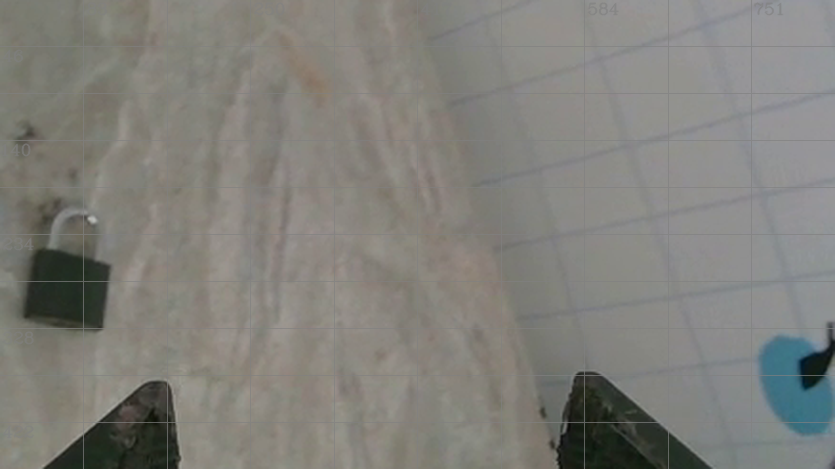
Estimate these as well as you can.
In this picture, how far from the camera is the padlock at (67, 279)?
0.300 metres
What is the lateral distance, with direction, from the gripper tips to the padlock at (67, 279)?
Left 0.120 metres
